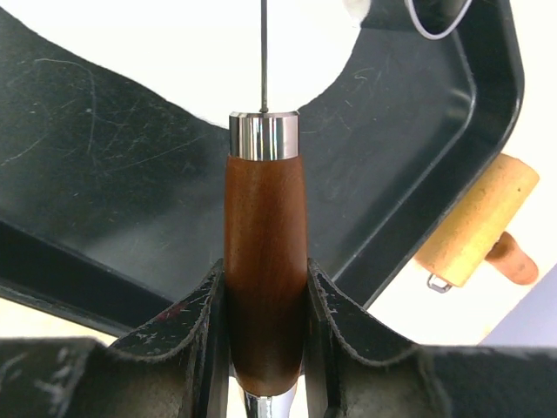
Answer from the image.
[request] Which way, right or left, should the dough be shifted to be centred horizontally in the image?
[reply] right
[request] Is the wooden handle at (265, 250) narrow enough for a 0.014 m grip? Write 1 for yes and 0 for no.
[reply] 0
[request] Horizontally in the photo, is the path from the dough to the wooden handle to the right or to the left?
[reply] right
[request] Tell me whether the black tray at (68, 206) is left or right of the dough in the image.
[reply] left
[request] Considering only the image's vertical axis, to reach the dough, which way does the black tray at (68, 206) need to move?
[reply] up
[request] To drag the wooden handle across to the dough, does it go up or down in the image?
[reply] up
